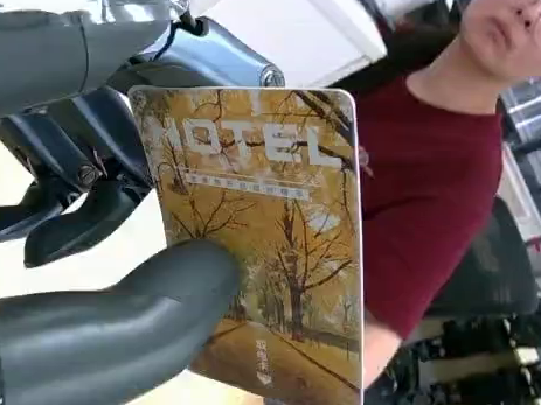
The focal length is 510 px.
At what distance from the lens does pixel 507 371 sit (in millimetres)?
1778

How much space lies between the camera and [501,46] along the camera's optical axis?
61.0 centimetres

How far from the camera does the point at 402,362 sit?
2.068 metres

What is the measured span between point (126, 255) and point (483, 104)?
48.7cm

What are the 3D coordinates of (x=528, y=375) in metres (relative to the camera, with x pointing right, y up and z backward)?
(0.841, -0.565, -1.729)

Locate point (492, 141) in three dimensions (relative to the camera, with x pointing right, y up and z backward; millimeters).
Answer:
(277, 77, -653)

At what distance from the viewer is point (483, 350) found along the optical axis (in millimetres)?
1840

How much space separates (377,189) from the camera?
0.661m

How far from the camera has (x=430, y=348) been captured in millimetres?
1987

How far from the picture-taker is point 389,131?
0.680 meters

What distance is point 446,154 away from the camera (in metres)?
0.647

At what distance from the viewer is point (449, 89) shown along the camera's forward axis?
66.6 centimetres

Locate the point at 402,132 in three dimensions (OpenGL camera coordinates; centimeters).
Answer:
(17.1, 9.2, -67.3)
